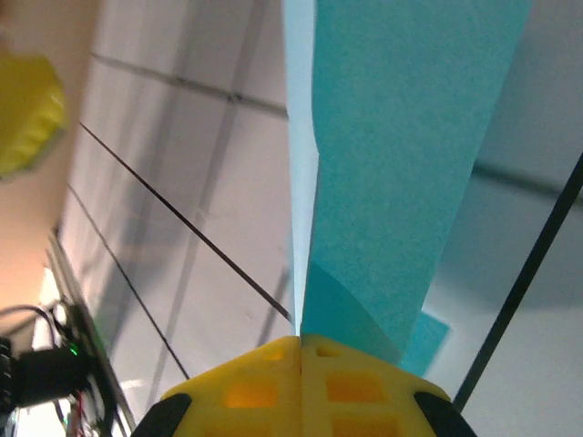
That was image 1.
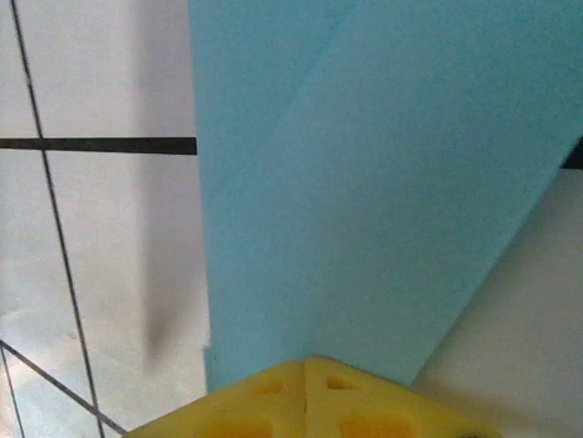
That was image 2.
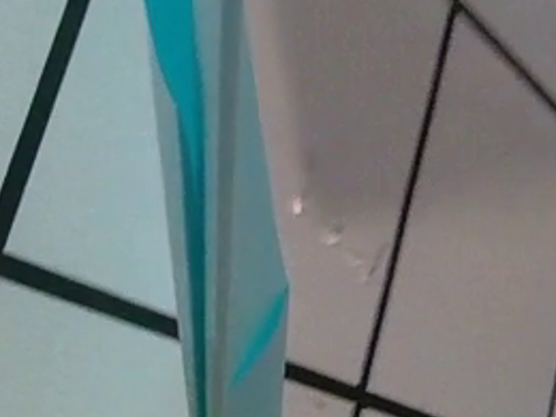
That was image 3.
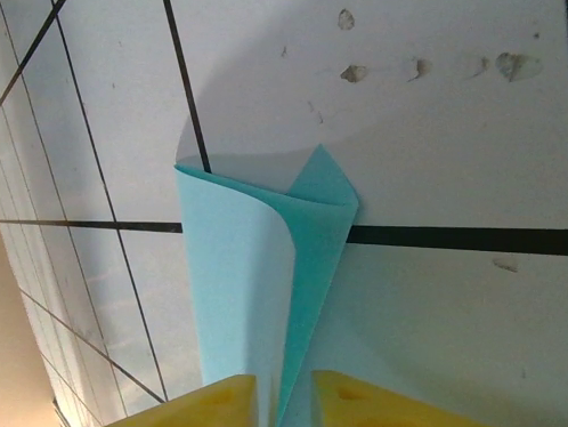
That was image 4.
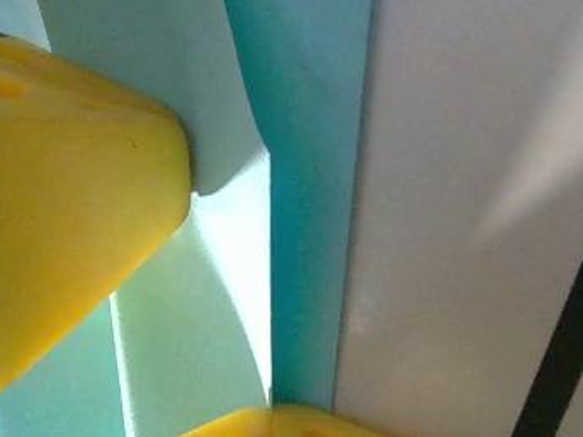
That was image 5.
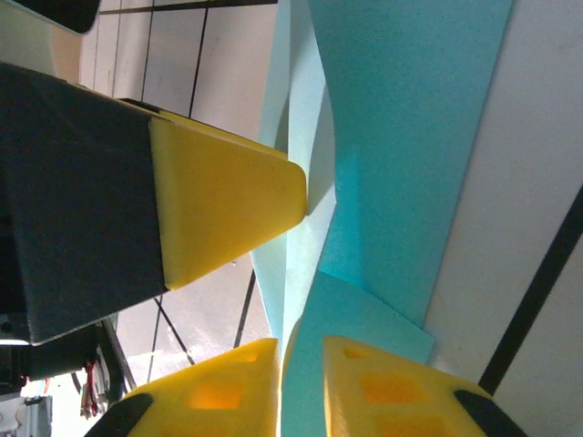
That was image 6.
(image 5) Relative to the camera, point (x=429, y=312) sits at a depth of 3 inches.
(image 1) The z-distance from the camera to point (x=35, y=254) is 26 inches.
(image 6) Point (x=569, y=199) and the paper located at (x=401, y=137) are 2 inches apart.
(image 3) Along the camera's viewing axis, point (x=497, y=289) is 9 inches out.
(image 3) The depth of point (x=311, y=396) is 7 inches.
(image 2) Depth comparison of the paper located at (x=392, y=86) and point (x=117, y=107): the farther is point (x=117, y=107).
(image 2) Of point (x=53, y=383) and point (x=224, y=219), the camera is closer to point (x=224, y=219).
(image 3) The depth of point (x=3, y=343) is 5 inches.
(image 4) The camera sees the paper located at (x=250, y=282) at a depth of 5 inches.
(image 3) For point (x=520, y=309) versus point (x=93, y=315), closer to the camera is point (x=93, y=315).
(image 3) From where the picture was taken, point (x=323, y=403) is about 7 inches away.
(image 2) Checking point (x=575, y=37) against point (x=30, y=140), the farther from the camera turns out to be point (x=30, y=140).
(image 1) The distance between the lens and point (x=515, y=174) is 5 inches.
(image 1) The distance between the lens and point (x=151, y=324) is 13 inches.
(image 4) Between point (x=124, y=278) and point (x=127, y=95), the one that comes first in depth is point (x=127, y=95).
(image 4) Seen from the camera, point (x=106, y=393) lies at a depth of 14 inches.
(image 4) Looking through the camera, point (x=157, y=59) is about 6 inches away.
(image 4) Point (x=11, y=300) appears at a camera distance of 26 inches.
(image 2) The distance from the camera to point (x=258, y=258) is 4 inches.
